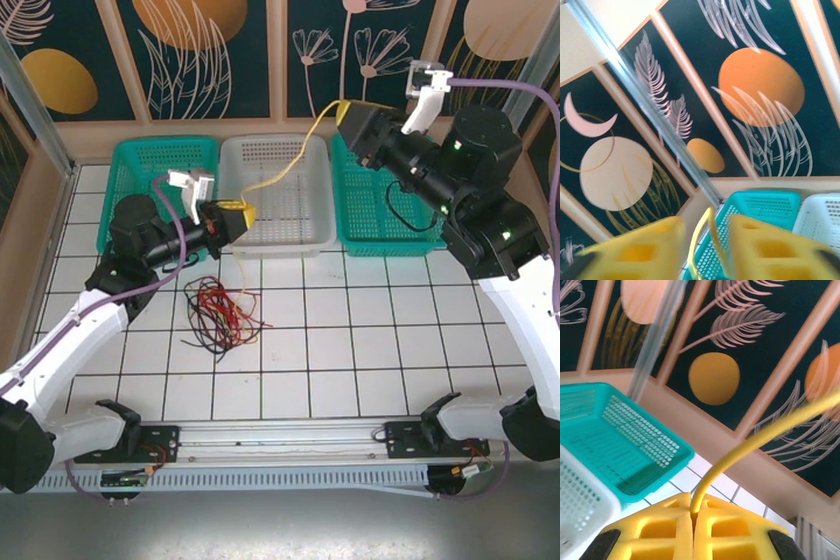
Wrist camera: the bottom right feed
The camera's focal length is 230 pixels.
- how far away is point (751, 292) from the camera in this shot
Tell me briefly.
- I'd say 67.0 cm.
- Point (756, 503) to point (734, 407), how far? Tell me briefly.
- My estimate is 30.9 cm.
- Which object has the greater depth, point (791, 292) or point (734, 407)? Tell me briefly.
- It's point (734, 407).
